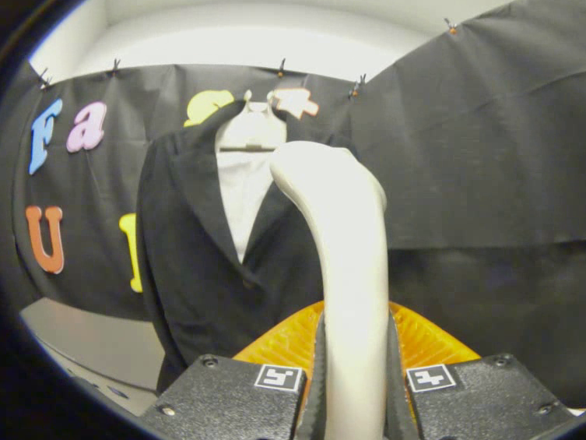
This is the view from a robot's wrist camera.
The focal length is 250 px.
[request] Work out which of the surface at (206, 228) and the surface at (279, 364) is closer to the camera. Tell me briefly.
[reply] The surface at (279, 364) is closer.
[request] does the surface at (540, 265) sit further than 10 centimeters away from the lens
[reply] yes
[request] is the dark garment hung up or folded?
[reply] It's hung up.
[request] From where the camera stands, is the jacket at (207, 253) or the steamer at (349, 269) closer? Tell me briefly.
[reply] The closer one is the steamer.
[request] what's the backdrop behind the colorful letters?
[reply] It's a black sheet clipped up against a pale wall.
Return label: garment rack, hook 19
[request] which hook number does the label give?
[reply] Hook 19
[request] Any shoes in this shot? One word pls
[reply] No
